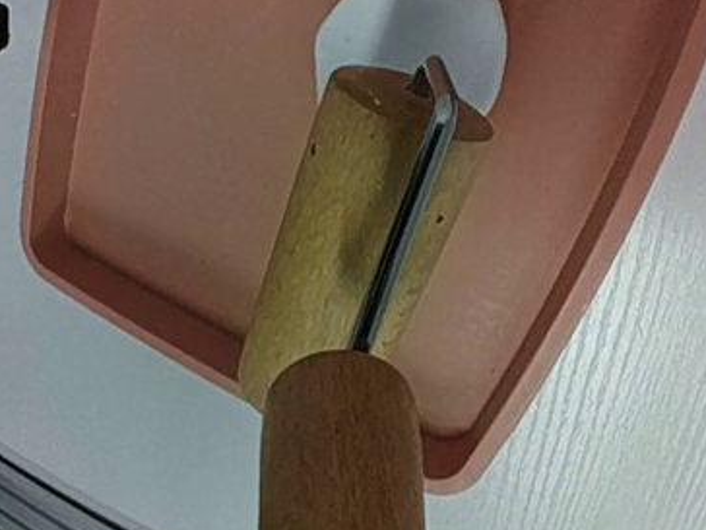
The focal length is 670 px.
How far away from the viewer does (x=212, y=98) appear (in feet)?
0.803

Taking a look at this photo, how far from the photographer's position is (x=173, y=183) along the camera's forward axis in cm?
26.3

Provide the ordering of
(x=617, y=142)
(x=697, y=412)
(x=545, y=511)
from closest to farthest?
(x=617, y=142), (x=697, y=412), (x=545, y=511)

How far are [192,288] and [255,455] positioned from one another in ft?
0.314

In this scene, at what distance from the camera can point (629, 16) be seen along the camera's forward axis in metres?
0.181

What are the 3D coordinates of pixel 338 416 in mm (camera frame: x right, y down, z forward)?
(-2, 22, 98)

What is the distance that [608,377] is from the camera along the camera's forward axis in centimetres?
23.7

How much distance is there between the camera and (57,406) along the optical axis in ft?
1.229

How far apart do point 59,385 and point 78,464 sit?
0.059 metres

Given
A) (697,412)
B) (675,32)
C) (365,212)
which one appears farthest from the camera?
(697,412)

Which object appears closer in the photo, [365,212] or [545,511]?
[365,212]

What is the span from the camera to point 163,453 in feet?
1.135

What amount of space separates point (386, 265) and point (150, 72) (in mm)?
165

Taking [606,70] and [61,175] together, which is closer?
[606,70]

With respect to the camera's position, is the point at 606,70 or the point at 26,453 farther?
the point at 26,453

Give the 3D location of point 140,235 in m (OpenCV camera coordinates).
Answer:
(-0.092, -0.012, 0.278)

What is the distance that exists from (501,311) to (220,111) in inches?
5.00

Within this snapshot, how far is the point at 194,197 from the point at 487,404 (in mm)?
139

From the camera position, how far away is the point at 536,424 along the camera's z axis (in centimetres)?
25.4

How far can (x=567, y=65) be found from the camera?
0.636 ft

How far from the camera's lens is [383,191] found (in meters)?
0.144

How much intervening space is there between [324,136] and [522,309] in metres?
0.108

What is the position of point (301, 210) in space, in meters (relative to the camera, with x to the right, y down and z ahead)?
(-0.012, -0.013, 0.157)
